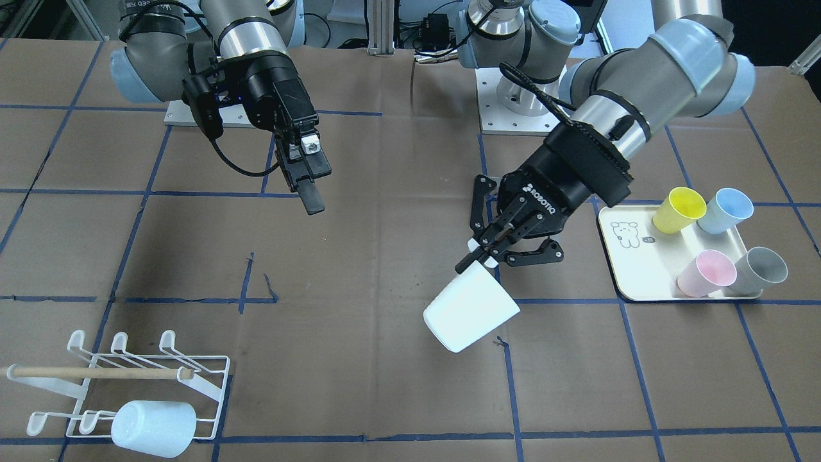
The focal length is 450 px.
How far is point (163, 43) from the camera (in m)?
0.60
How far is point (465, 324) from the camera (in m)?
0.46
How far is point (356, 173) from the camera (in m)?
1.00
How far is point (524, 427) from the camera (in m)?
0.75
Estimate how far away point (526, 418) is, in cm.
76.2
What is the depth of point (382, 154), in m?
1.03
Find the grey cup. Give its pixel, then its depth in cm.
(759, 267), 88.0 cm
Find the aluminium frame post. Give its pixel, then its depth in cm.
(380, 13), 109.0 cm
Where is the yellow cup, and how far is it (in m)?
(682, 207), 0.937 m
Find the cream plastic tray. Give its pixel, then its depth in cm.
(646, 263), 92.0 cm
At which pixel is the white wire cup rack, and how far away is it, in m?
(111, 382), 0.752 m
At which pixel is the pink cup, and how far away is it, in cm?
(712, 271), 87.3 cm
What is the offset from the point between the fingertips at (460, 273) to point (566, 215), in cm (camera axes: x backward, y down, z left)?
2.2, -6.1, -10.7
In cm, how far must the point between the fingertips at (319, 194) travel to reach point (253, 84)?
14.1
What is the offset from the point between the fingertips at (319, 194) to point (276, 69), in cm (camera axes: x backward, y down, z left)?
-0.3, -14.0, 4.8
